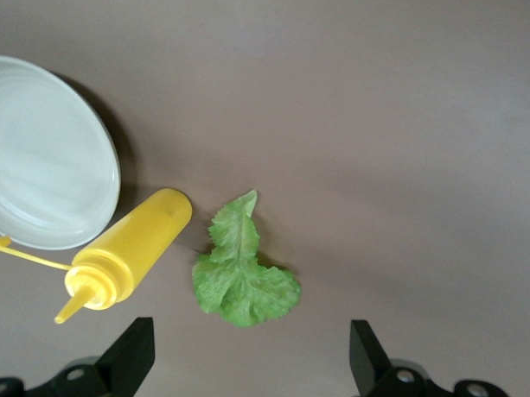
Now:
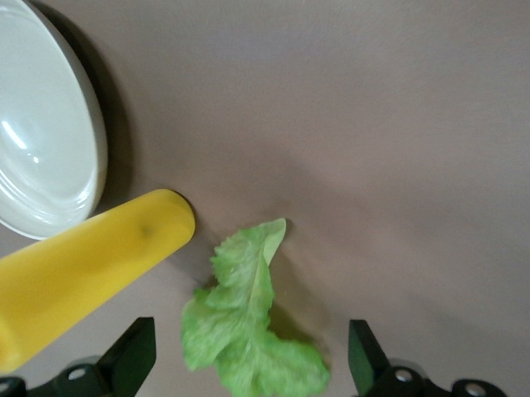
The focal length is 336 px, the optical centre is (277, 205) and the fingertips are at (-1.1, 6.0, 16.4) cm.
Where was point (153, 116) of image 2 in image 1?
[151, 140]
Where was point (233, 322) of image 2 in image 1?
[231, 270]
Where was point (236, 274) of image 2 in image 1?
[228, 235]
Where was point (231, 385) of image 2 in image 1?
[236, 316]
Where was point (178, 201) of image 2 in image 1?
[178, 194]
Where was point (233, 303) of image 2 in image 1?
[228, 256]
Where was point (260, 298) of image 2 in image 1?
[249, 243]
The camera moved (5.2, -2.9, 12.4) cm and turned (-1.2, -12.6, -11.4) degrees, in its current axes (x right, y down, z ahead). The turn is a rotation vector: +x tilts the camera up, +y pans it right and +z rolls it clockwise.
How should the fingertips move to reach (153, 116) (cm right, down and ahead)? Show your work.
In image 1: (151, 140)
Lens distortion: small
Corrected for the turn = (151, 140) rotated by (1.2, 12.6, 11.4) degrees = (244, 121)
Parallax in x = 244 - 153 = 91 px
Pixels from centre = 244 - 277 = -33 px
Depth = (focal length × move right - pixels from centre × move ahead) / parallax = (336 × 5.2 - (-33) × 12.4) / 91 = (1747.2 - (-409.2)) / 91 = 2156.4 / 91 = 23.7 cm
Right of the camera = (x - centre x) × depth / focal length = (153 - 277) × 23.7 / 336 = -8.7 cm
Down from the camera = (y - centre y) × depth / focal length = (116 - 205) × 23.7 / 336 = -6.3 cm
Offset = (right, down, depth) - fingertips = (-8.7, -6.3, 23.7) - (-1.1, 6.0, 16.4) = (-7.6, -12.3, 7.3) cm
If I closed now, would that point be between the fingertips? no
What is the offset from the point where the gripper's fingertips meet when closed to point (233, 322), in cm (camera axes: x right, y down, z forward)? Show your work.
In image 1: (231, 270)
Lens distortion: small
Corrected for the turn = (231, 270) rotated by (1.2, 12.6, 11.4) degrees = (294, 259)
Parallax in y = 259 - 322 = -63 px
Pixels from centre = 259 - 205 = 54 px
Depth = (focal length × move down - pixels from centre × move ahead) / parallax = (336 × (-2.9) - 54 × 12.4) / (-63) = (-974.4 - 669.6) / (-63) = -1644 / (-63) = 26.1 cm
Right of the camera = (x - centre x) × depth / focal length = (233 - 277) × 26.1 / 336 = -3.4 cm
Down from the camera = (y - centre y) × depth / focal length = (322 - 205) × 26.1 / 336 = 9.1 cm
Offset = (right, down, depth) - fingertips = (-3.4, 9.1, 26.1) - (-1.1, 6.0, 16.4) = (-2.3, 3.1, 9.7) cm
If I closed now, would that point be between the fingertips? no
